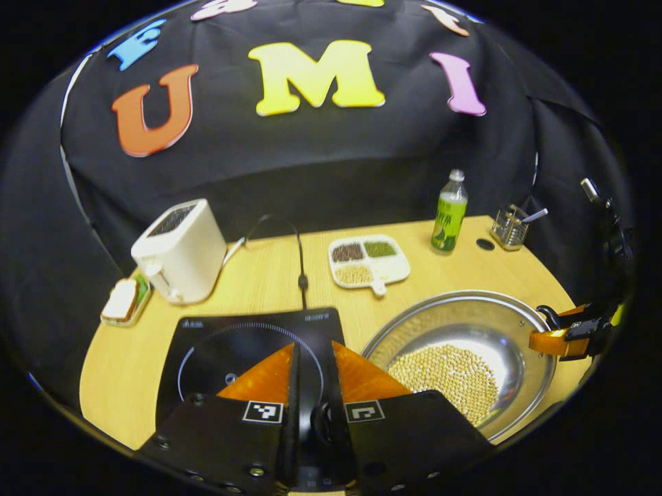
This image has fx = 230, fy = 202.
- Which one is more in the foreground, the cooktop near [222, 344] or pixel [372, 393]? Reply in plain English.
- Weighing the cooktop near [222, 344] against pixel [372, 393] for camera distance, the nearer is pixel [372, 393].
- Need depth of pixel [282, 102] from the camera. [m] Reply in plain English.
- The camera is separated from pixel [282, 102] by 0.449 metres.
- ok so the green bottle near [449, 213] and the white toaster near [181, 251], which one is further away from the camera in this shot
Reply in plain English.
- Depth comparison of the green bottle near [449, 213] and the white toaster near [181, 251]: the farther is the green bottle.
- How much distance lies between the cooktop near [222, 344] and the green bottle near [449, 213], point to point, in m? Reply in plain English.
- A straight line from the cooktop near [222, 344] to the green bottle near [449, 213] would be 0.504 metres long.
- How far into the scene is pixel [362, 154], counting from the camera, in m? Reply in plain English.
- Along the camera's viewing axis, pixel [362, 154] is 0.574 metres out.
